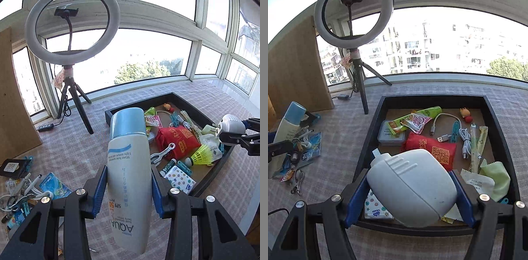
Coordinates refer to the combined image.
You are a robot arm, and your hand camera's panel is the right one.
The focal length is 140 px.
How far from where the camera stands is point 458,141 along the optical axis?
305mm

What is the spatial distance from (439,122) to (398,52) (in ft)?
1.094

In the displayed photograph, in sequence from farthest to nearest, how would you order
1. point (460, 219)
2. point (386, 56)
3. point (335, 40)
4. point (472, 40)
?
1. point (386, 56)
2. point (472, 40)
3. point (335, 40)
4. point (460, 219)

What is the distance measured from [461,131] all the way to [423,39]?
1.212 feet

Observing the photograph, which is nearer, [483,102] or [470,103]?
[483,102]

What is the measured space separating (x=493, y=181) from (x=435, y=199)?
0.204m

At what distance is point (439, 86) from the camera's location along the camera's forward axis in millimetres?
479

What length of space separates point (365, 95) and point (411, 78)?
20.9 centimetres

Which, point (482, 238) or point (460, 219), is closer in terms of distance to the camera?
point (482, 238)

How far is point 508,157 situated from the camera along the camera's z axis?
202 millimetres

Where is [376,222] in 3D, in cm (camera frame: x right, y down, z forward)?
(-4.1, 16.4, 19.9)

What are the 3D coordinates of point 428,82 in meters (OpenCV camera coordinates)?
(0.117, -0.188, 0.507)

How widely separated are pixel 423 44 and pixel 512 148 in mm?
464

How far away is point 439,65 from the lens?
491mm

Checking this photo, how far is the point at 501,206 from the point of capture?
0.055m

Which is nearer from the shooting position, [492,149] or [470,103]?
[492,149]

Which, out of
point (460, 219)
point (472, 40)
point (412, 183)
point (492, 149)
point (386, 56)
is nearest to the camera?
point (412, 183)

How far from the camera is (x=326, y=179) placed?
0.305 metres

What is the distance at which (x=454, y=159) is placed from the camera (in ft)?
0.913

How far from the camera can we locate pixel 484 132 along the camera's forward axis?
0.967 feet

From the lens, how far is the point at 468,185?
0.081 m

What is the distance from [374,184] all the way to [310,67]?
1.781 ft

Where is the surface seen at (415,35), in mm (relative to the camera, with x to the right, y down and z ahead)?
(57, -352, 415)
